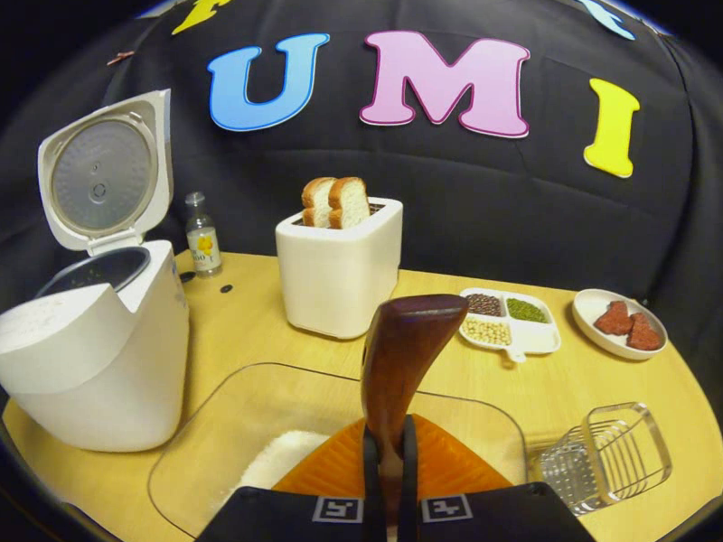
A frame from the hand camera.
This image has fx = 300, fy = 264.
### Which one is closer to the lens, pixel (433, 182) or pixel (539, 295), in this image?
Pixel (539, 295)

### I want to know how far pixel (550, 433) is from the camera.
About 7.9 in

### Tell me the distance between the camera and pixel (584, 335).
About 13.3 in

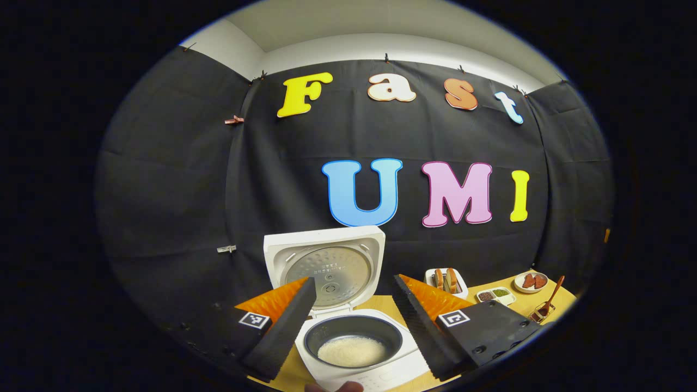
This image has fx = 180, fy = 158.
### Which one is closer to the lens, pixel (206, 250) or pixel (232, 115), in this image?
Pixel (206, 250)

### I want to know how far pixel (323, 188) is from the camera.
About 28.8 in

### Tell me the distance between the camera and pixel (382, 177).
About 26.7 in

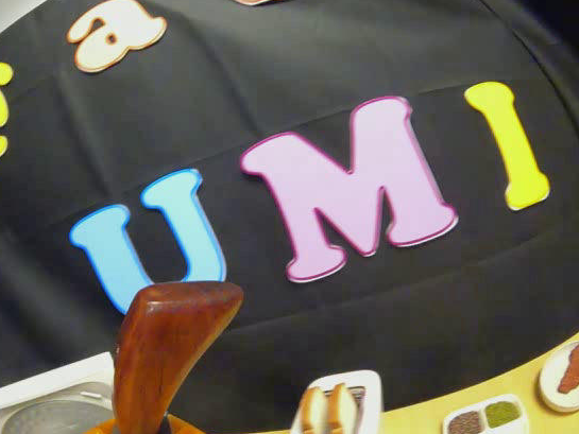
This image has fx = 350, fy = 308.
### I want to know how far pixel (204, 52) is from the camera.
About 24.8 in

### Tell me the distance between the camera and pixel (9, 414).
About 9.1 in

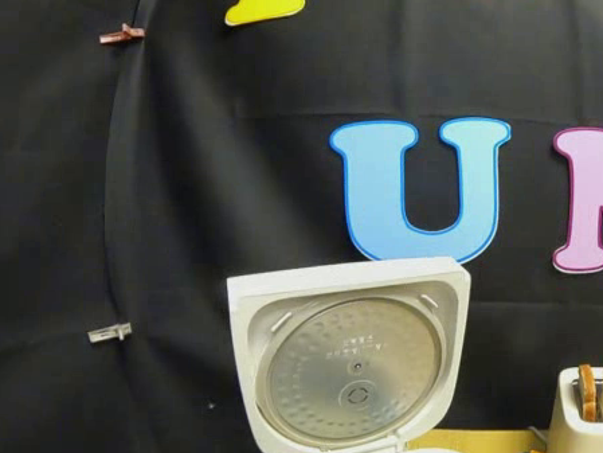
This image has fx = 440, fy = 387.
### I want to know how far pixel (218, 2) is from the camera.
About 35.1 in

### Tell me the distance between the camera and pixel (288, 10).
About 33.3 in

